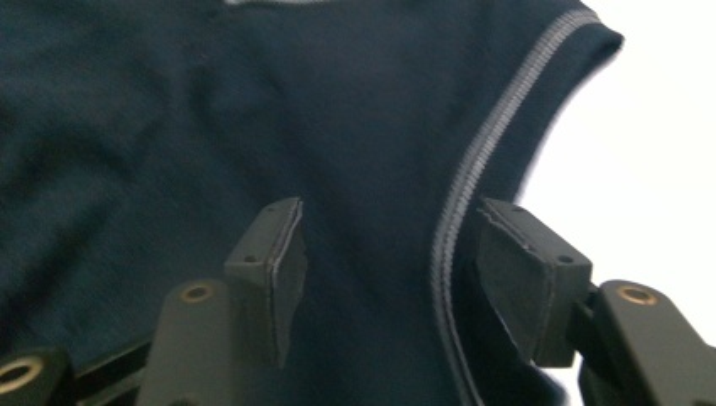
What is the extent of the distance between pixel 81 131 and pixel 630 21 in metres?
0.30

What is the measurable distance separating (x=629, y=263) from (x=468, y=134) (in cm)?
8.3

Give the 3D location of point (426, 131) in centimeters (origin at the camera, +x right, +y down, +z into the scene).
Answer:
(3.2, -3.3, 17.2)

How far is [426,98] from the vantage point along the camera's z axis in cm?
17.8

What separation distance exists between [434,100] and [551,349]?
128 mm

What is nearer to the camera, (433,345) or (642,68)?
(433,345)

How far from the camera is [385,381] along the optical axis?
11.7 cm

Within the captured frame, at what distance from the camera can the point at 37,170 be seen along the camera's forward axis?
0.534 ft

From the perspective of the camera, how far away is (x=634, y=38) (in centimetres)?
20.8

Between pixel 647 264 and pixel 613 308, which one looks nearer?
pixel 613 308

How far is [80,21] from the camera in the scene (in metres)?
0.20

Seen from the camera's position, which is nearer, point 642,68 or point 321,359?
point 321,359

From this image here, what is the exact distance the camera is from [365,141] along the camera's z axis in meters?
0.17

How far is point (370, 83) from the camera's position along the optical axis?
183mm

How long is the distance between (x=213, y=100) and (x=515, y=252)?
0.16m

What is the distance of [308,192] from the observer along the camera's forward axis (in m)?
0.17

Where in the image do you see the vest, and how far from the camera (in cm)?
[171, 127], 17.3 cm

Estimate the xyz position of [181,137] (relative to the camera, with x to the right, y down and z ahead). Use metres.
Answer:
(-0.082, -0.030, 0.172)
